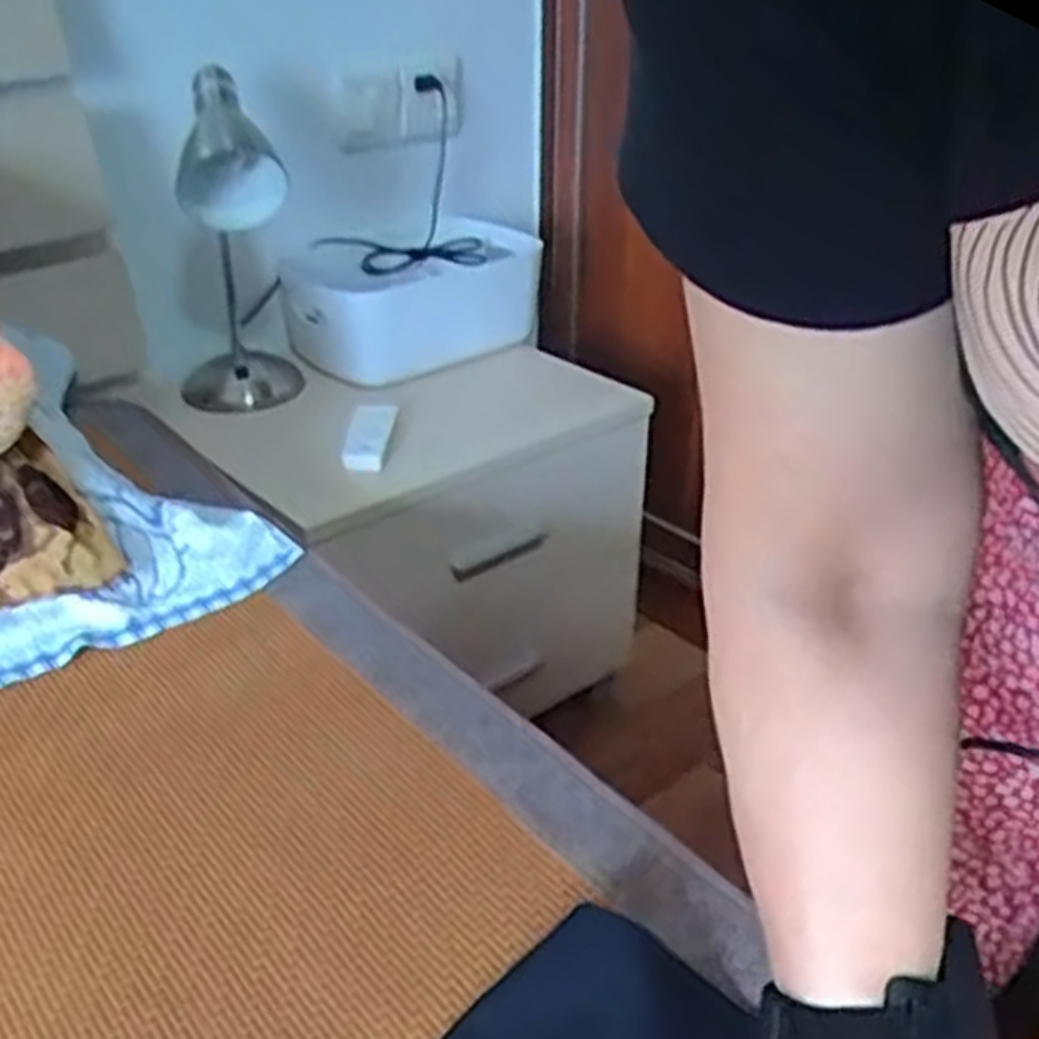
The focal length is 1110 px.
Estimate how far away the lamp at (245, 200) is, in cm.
121.8
